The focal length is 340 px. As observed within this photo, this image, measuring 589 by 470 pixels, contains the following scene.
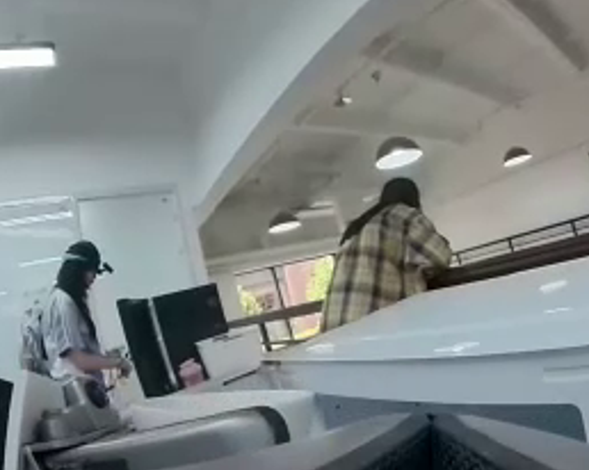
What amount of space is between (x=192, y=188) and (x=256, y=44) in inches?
78.59

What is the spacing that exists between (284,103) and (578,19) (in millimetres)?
4722

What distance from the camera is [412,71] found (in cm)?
435.9

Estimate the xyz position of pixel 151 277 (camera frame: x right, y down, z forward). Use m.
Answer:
(-1.512, 0.428, 3.824)

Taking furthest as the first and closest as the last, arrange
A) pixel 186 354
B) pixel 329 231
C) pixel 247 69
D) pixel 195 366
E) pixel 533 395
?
pixel 329 231 > pixel 247 69 > pixel 186 354 > pixel 195 366 > pixel 533 395

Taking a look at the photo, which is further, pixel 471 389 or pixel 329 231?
pixel 329 231

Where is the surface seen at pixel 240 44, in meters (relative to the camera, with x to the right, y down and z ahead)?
(-0.515, -1.532, 2.786)

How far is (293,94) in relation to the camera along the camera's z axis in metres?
2.234

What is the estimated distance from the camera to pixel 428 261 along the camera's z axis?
47.17 inches

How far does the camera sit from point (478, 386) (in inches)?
7.12

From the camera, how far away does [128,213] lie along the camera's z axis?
3.860 metres

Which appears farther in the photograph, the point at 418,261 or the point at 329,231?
the point at 329,231

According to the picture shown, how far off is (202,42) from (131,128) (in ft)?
4.019

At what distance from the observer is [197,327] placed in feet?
6.987

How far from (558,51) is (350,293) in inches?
216.71

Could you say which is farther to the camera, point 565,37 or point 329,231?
point 329,231

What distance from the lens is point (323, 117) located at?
17.239 feet

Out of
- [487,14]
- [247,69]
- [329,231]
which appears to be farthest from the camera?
[329,231]

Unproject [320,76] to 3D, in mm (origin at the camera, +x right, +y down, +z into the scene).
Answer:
(115, -967, 2064)

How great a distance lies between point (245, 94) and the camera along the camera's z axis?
273.5 centimetres

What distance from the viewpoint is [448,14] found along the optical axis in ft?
11.424

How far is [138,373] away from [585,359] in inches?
68.48

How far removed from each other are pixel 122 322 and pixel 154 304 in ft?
1.529
